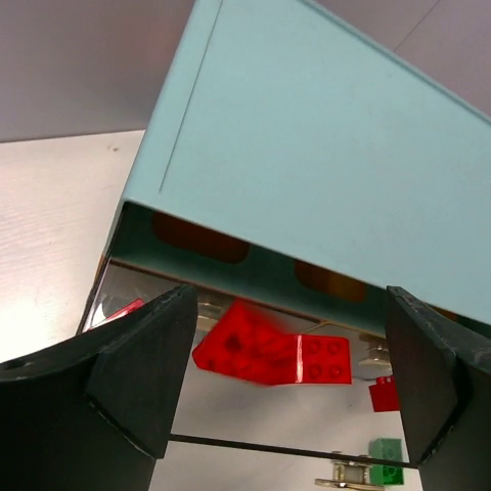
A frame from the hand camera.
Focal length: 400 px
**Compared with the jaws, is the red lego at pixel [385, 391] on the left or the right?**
Right.

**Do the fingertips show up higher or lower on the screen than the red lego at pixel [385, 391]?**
Higher.

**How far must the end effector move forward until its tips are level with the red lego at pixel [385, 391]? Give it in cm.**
2.4 cm.

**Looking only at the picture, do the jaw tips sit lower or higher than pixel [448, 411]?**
Higher.

